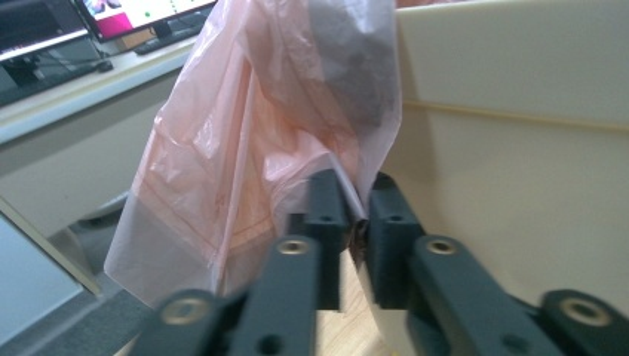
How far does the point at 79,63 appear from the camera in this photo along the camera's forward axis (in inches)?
60.59

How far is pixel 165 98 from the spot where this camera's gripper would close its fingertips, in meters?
1.363

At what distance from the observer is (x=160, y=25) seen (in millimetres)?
1547

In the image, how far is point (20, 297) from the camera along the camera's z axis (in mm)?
1121

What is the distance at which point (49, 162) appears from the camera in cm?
109.5

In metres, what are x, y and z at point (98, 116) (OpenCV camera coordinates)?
(-0.777, -0.219, 1.147)

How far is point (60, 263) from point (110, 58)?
913mm

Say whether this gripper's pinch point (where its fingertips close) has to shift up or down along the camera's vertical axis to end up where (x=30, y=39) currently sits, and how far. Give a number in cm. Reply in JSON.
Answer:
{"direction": "up", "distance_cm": 54.4}

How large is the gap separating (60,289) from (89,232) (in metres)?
0.566

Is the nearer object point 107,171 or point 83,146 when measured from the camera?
point 83,146

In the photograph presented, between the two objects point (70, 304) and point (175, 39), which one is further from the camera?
point (175, 39)

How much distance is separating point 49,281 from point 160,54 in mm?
951

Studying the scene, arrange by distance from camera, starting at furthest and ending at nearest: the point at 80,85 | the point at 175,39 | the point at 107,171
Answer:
the point at 175,39 > the point at 107,171 > the point at 80,85

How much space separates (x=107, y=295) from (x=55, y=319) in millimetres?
177

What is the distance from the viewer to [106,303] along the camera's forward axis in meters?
1.252

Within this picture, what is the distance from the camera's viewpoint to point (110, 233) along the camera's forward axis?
1642 millimetres

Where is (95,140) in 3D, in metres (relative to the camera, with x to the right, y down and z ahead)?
(-0.802, -0.136, 1.167)

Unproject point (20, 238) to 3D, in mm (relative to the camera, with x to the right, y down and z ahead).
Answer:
(-994, 205, 1076)

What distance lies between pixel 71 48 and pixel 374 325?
1836mm

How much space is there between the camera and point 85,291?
1267 millimetres

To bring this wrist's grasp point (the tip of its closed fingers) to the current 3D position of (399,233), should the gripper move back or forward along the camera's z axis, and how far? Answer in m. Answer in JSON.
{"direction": "back", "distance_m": 0.036}

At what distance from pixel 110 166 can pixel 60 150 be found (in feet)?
0.550

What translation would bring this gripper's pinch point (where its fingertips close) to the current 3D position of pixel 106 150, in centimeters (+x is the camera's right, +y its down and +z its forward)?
(-79.7, -10.8, 109.0)

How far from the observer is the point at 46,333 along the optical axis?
1.194m

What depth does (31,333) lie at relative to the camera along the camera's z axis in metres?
1.170

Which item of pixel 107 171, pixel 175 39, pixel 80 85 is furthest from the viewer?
pixel 175 39

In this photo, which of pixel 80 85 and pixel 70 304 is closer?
pixel 80 85
